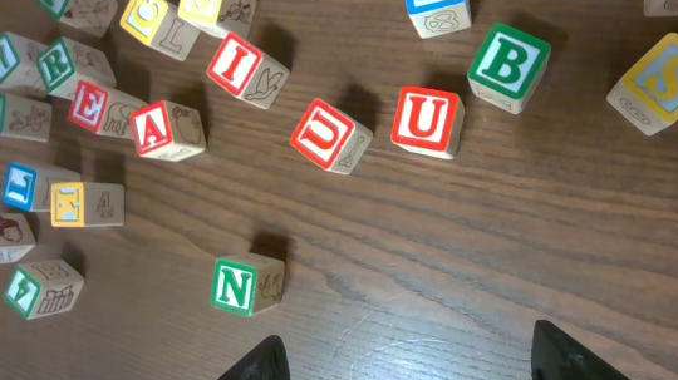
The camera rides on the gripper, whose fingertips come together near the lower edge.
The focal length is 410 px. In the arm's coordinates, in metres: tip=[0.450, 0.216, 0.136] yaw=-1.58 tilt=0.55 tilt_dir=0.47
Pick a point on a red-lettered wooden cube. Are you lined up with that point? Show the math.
Red-lettered wooden cube: pixel (428, 123)
Spot straight below the gripper: (467, 289)
Offset right in the picture ≈ -0.015 m
Offset up in the picture ≈ 0.087 m
Picture right, in the arm's axes = (cos(yaw), sin(yaw)) = (cos(-1.58), sin(-1.58)) = (-0.009, -1.000)
Picture up, in the arm's axes = (-sin(yaw), cos(yaw)) = (1.000, -0.009)
Move = offset right × picture right + offset up × picture up = -0.015 × (-0.009, -1.000) + 0.087 × (1.000, -0.009) = (0.087, 0.014) m
Target = tip + move = (0.450, 0.216) + (0.087, 0.014) = (0.537, 0.230) m
Length of the move = √(0.087² + 0.014²) = 0.088 m
Lined up (within 0.02 m)? 0.088 ≥ 0.02, so no
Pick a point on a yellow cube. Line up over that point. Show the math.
Yellow cube: pixel (673, 77)
Spot straight below the gripper: (467, 289)
Offset right in the picture ≈ 0.094 m
Offset up in the picture ≈ 0.100 m
Picture right, in the arm's axes = (cos(yaw), sin(yaw)) = (cos(-1.58), sin(-1.58)) = (-0.009, -1.000)
Picture up, in the arm's axes = (-sin(yaw), cos(yaw)) = (1.000, -0.009)
Move = offset right × picture right + offset up × picture up = 0.094 × (-0.009, -1.000) + 0.100 × (1.000, -0.009) = (0.099, -0.095) m
Target = tip + move = (0.450, 0.216) + (0.099, -0.095) = (0.549, 0.121) m
Length of the move = √(0.099² + (-0.095)²) = 0.137 m
Lined up before the move (within 0.02 m)? 0.137 ≥ 0.02, so no
